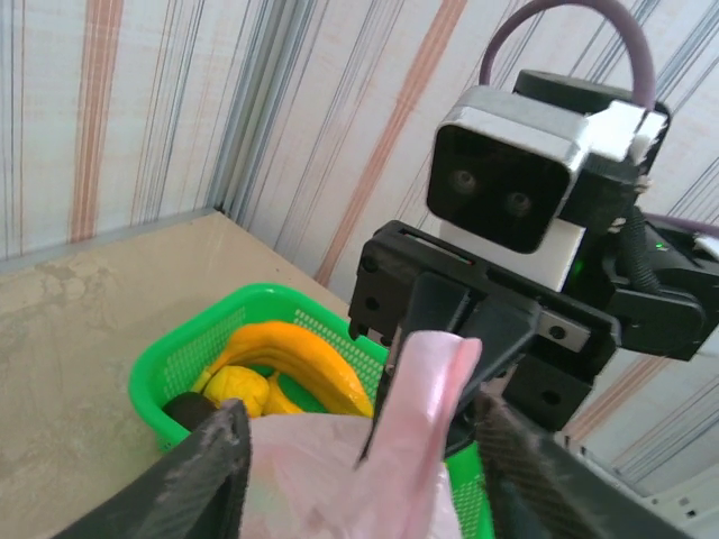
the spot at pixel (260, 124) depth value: 815 millimetres
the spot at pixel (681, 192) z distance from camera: 569 millimetres
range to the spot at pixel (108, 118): 589 millimetres
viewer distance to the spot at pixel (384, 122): 722 millimetres
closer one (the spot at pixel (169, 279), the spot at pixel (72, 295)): the spot at pixel (72, 295)
